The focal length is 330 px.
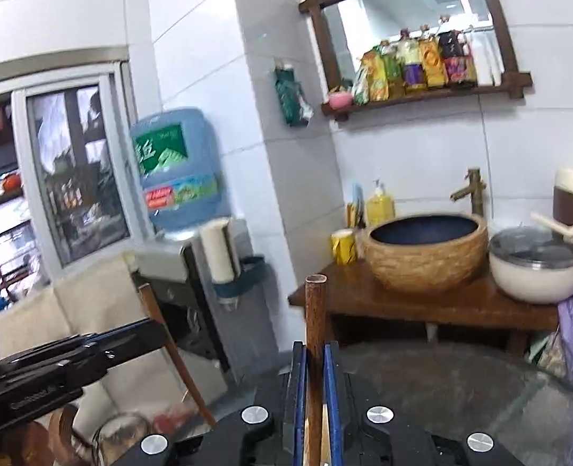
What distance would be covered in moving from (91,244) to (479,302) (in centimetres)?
126.1

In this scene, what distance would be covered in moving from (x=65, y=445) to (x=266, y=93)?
109.8 centimetres

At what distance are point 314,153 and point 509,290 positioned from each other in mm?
802

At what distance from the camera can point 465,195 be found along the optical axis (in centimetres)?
100.2

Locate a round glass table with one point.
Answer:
[551,433]

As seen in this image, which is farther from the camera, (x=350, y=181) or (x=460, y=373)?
(x=350, y=181)

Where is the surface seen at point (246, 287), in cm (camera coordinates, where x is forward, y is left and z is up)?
(98.5, 12.2, -16.3)

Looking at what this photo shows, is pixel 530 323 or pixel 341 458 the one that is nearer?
pixel 341 458

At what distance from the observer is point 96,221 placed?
108.4cm

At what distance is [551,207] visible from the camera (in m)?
0.83

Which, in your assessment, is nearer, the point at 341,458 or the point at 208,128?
the point at 341,458

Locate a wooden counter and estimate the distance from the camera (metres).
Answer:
(419, 303), 0.776 metres

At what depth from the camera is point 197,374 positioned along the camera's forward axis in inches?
44.12

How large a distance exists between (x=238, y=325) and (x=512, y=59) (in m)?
1.27

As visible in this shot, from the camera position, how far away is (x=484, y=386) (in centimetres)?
44.2

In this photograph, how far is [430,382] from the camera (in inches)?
19.66

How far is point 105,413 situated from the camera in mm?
923

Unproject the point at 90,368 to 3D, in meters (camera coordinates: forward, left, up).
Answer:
(0.133, 0.101, -0.064)

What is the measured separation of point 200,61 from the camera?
3.362ft
